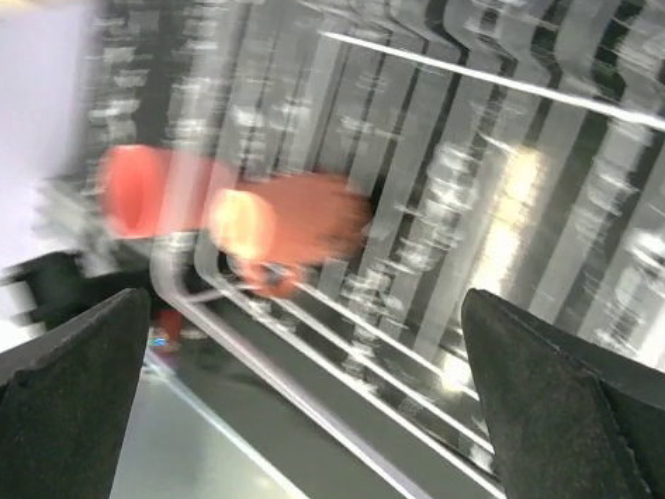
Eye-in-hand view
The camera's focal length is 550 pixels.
camera distance difference the spot at pixel (281, 107) vs the spot at pixel (475, 360) = 34.1 centimetres
the spot at pixel (7, 58) distance from lens = 67.5 centimetres
straight-line distance the spot at pixel (7, 58) to the spot at pixel (290, 270) = 54.9 centimetres
3D distance between the spot at pixel (246, 23) and the spot at pixel (281, 107) = 9.5 centimetres
the spot at pixel (370, 394) z distance from camera = 44.0 centimetres
closest to lens, the spot at pixel (290, 270) or the spot at pixel (0, 287) = the spot at pixel (290, 270)
distance between the spot at pixel (475, 360) and the spot at pixel (0, 287) = 47.6 centimetres
